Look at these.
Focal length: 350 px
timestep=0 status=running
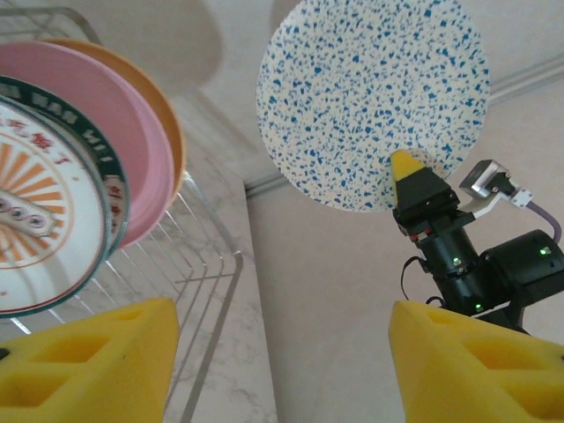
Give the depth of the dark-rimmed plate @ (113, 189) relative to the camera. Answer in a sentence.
The camera's distance to the dark-rimmed plate @ (113, 189) comes out to 28.6 centimetres.
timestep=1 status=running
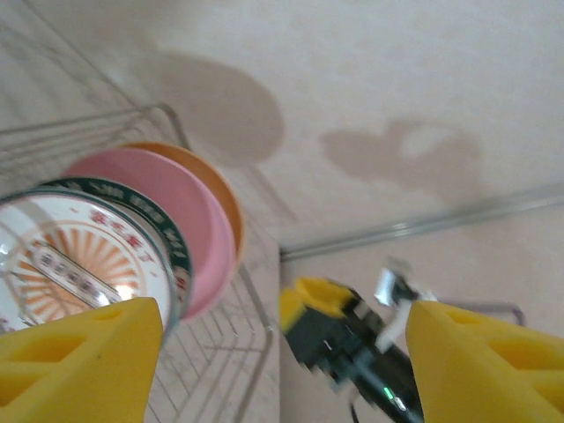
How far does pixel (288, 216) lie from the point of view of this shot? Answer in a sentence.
Seen from the camera, pixel (288, 216) lies at a depth of 85.8 centimetres.
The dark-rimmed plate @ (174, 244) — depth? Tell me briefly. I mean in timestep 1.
The depth of the dark-rimmed plate @ (174, 244) is 31.0 centimetres.
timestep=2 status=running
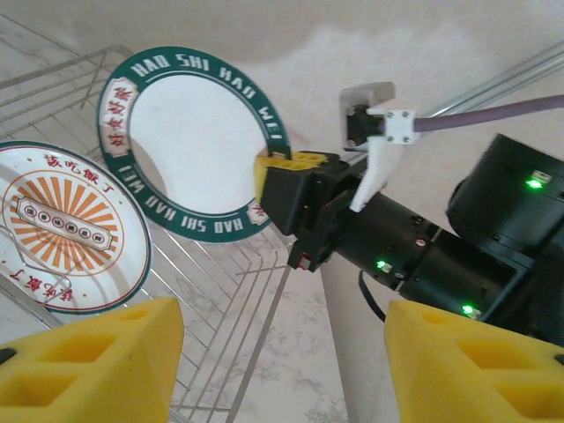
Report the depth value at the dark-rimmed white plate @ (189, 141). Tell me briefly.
The depth of the dark-rimmed white plate @ (189, 141) is 31.2 centimetres.
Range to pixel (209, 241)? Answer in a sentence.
The estimated depth of pixel (209, 241) from the camera is 34.5 centimetres.
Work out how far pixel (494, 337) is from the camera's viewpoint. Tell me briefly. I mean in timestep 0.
By my estimate, pixel (494, 337) is 7.0 centimetres from the camera.
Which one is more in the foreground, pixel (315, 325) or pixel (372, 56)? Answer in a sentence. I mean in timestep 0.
Of pixel (315, 325) and pixel (372, 56), the lower depth value goes to pixel (372, 56).
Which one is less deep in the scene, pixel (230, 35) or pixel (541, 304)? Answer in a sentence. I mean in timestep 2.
Comparing pixel (230, 35) with pixel (541, 304), the nearer to the camera is pixel (541, 304).
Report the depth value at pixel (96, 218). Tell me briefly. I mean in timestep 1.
The camera's distance to pixel (96, 218) comes out to 27.5 centimetres.
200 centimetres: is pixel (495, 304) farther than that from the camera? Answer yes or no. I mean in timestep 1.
no
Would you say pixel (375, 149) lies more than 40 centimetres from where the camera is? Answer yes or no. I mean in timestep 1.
yes
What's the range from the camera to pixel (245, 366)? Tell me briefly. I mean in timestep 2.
Measured from the camera, pixel (245, 366) is 55.6 centimetres away.
